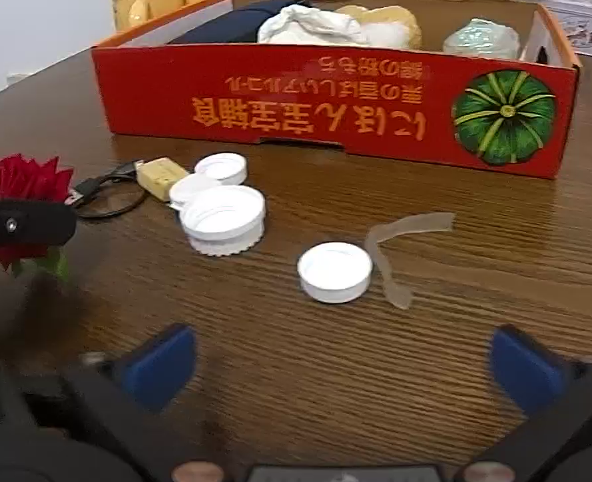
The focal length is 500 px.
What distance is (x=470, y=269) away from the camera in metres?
0.211

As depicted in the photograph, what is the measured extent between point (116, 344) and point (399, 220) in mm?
146

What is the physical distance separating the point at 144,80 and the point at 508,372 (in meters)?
0.296

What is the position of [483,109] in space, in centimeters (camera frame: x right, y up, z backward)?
(10.2, 7.2, -25.2)

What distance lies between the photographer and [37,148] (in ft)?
1.198

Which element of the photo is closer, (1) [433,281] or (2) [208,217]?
(1) [433,281]

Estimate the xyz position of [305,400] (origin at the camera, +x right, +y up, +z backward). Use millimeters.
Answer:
(2, -55, -166)

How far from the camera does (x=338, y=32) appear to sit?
0.334m

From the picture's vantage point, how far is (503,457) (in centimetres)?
6.0

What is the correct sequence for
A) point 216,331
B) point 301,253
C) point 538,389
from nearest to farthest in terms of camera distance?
point 538,389 → point 216,331 → point 301,253

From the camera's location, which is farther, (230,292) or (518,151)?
(518,151)

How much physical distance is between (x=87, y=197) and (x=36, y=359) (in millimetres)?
121

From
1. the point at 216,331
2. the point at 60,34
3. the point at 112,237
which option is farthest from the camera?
the point at 60,34

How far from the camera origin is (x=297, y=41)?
12.63 inches

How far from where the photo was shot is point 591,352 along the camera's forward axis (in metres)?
0.164

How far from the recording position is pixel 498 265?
21.1 cm

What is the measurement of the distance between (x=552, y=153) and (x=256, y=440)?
0.719 ft

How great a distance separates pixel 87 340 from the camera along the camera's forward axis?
19.5 centimetres

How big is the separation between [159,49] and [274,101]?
8.7 cm

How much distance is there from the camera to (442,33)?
1.420ft

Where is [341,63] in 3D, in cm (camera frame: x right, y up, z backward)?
(2.4, 9.9, -26.5)

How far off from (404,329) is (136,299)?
0.383ft

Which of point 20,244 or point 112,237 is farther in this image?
point 112,237
